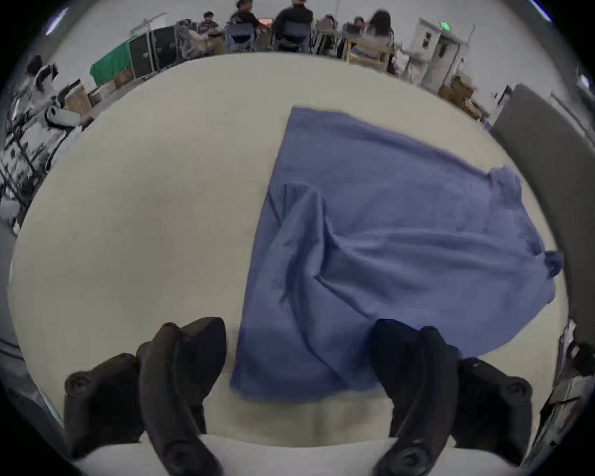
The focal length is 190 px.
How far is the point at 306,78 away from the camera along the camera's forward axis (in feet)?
1.22

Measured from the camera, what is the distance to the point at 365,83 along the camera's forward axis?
427 millimetres

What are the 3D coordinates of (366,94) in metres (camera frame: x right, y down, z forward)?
(0.171, -0.361, 0.356)

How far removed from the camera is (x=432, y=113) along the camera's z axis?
39.9cm

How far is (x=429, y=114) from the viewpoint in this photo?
0.38 m

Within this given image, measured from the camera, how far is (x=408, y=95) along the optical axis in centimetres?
45.3

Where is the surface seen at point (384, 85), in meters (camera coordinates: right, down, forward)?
(0.308, -0.545, 0.466)

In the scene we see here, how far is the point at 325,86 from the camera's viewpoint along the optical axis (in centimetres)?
34.4

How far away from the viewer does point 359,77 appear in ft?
1.51

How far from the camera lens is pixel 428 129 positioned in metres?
0.31

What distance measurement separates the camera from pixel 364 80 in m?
0.44
